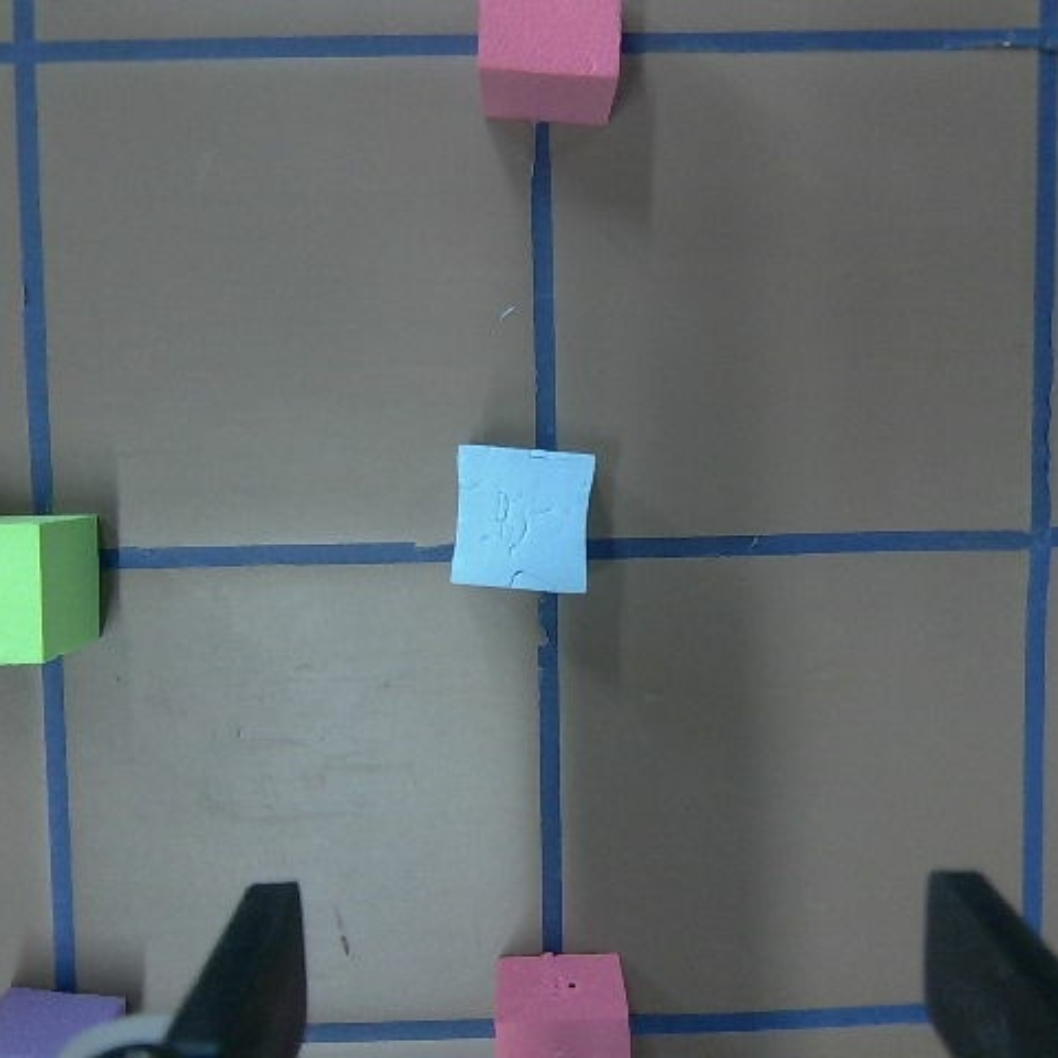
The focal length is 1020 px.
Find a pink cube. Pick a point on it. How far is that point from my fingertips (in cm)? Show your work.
Where the fingertips would meet: pixel (607, 899), depth ≈ 16.0 cm
Pink cube: pixel (549, 54), depth ≈ 43.5 cm
Forward = object depth - fingertip depth = 43.5 - 16.0 = 27.5 cm
Right of the fingertips ≈ -0.3 cm
Down from the fingertips ≈ -26.2 cm
Distance = √(forward² + right² + down²) = √(27.5² + (-0.3)² + (-26.2)²) = 38.0 cm
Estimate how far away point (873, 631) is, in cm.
50.1
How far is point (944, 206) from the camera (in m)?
0.489
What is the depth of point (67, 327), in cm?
48.5
